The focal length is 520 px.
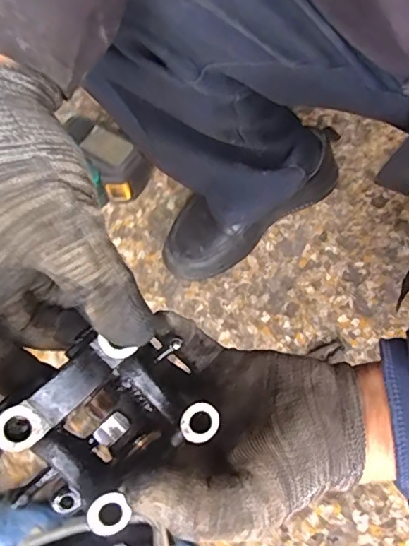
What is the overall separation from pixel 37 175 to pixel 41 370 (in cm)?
10.1

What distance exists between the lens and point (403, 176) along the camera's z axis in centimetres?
40.8

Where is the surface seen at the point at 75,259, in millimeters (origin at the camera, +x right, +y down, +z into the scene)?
(-47, -4, 203)

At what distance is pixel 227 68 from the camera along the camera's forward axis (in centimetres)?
37.6

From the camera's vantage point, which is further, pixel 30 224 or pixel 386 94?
pixel 386 94

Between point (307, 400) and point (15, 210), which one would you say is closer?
point (15, 210)

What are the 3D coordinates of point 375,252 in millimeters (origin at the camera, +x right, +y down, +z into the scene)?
(228, -27, 678)

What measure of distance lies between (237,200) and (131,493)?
41.7 cm

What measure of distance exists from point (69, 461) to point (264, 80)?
0.973ft

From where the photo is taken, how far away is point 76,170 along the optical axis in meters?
0.209

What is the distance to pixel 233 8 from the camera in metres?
0.340

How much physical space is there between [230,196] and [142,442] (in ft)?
1.177

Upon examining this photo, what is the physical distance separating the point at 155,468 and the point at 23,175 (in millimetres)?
122

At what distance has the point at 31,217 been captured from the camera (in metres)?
0.196

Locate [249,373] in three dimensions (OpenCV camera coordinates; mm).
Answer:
(24, 53, 273)

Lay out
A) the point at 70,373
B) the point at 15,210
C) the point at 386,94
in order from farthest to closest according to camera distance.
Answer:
the point at 386,94
the point at 70,373
the point at 15,210

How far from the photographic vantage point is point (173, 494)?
0.673 feet

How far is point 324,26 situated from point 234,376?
0.241 meters

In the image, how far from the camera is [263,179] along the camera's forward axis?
569 mm

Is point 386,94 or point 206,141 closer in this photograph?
point 386,94

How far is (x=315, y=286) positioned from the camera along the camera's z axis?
662 millimetres

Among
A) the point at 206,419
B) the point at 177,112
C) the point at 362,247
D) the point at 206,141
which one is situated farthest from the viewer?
the point at 362,247

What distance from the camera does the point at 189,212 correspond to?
675mm
